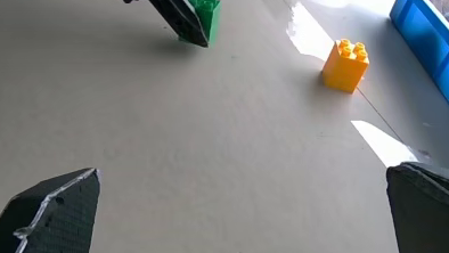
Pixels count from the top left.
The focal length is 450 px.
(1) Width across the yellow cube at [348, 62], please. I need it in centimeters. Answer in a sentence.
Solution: Width-wise, the yellow cube at [348, 62] comes in at 3.8 centimeters.
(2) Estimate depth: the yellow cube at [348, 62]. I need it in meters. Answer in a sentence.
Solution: The yellow cube at [348, 62] is at a depth of 0.424 meters.
